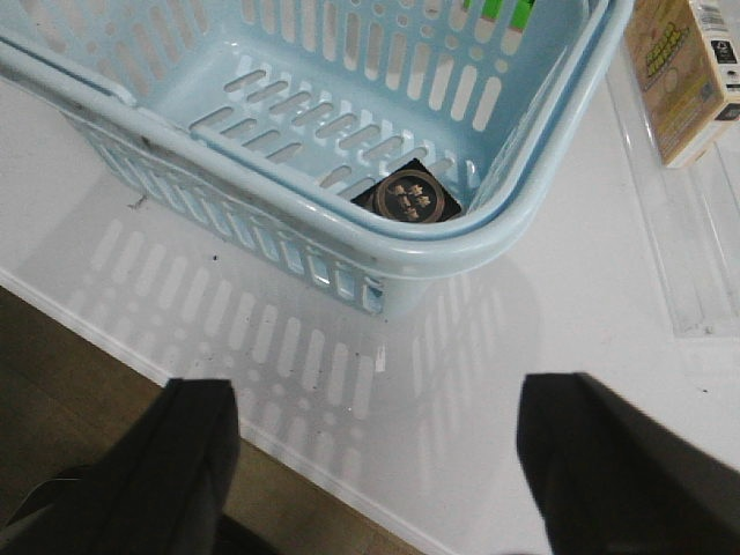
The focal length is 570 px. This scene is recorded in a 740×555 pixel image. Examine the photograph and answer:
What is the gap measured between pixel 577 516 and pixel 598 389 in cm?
2.5

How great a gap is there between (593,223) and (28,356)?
1106 millimetres

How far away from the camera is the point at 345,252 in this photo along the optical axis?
236 mm

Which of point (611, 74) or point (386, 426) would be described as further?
point (611, 74)

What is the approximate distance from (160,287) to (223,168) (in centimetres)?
20.3

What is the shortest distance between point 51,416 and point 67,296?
832 mm

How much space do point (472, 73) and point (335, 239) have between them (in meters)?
0.242

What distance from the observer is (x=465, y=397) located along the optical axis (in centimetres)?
38.8

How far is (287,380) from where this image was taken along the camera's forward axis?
386mm

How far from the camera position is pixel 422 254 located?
0.222 meters

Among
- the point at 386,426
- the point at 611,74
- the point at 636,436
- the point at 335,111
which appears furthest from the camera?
the point at 611,74

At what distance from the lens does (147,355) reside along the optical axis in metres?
0.388

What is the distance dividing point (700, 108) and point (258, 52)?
13.63 inches

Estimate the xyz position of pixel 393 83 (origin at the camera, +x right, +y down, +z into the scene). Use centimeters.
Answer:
(2.1, -14.1, 44.6)

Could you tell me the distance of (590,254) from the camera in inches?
17.13

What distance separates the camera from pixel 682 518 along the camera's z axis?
7.2 centimetres

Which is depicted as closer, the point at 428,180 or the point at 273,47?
the point at 428,180

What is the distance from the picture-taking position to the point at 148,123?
9.41 inches

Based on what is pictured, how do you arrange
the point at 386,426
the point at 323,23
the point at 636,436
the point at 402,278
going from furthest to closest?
the point at 323,23 > the point at 386,426 > the point at 402,278 > the point at 636,436

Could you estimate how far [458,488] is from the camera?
0.365 meters

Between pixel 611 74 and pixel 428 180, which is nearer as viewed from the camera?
pixel 428 180

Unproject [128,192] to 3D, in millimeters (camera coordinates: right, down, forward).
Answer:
(-180, -54, 435)

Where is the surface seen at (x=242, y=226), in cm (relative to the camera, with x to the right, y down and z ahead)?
(-7.9, -2.4, 36.5)
